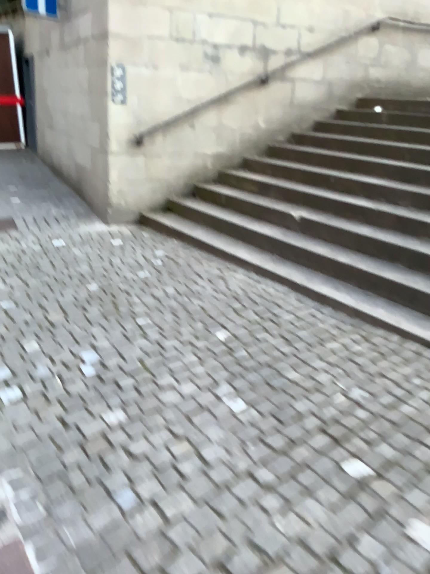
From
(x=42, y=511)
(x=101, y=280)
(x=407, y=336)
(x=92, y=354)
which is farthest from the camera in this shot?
(x=101, y=280)

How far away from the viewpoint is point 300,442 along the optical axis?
6.59ft

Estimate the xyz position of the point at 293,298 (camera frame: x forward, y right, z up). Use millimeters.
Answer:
(3484, 585, -129)

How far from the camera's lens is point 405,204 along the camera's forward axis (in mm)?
4156

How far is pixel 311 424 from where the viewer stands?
212 cm

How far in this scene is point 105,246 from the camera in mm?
4574

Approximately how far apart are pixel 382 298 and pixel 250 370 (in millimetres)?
1298

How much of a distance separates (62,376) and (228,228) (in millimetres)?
2566

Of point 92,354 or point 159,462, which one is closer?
point 159,462

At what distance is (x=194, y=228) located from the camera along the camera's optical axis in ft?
15.6

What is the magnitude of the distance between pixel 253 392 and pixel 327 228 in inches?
88.3

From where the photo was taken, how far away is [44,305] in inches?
129

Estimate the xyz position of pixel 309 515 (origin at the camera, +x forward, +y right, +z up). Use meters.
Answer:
(1.66, 0.33, -0.82)

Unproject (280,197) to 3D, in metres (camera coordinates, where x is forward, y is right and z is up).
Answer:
(4.99, 0.70, 0.88)

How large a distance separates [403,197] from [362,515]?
127 inches

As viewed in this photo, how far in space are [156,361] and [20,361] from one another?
73 centimetres

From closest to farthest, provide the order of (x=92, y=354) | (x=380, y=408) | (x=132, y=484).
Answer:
(x=132, y=484) → (x=380, y=408) → (x=92, y=354)

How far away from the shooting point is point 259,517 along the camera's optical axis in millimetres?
1651

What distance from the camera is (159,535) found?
1.60 m

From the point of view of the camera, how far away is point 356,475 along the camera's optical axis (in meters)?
1.83

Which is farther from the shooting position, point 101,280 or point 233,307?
point 101,280

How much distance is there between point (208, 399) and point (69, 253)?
2589 millimetres
